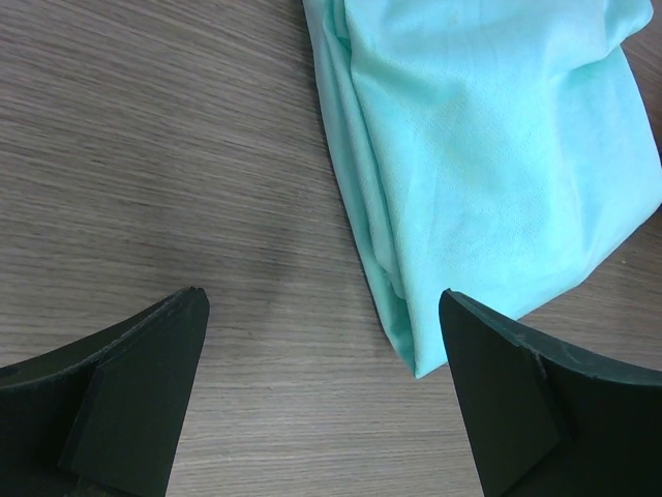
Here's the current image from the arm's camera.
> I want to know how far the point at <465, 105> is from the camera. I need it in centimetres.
Close to 17.9 cm.
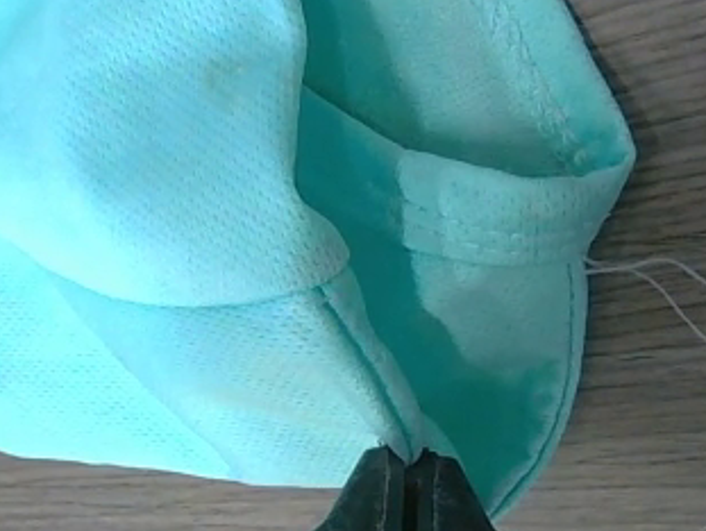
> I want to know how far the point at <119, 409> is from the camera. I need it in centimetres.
Close to 19.2 cm.
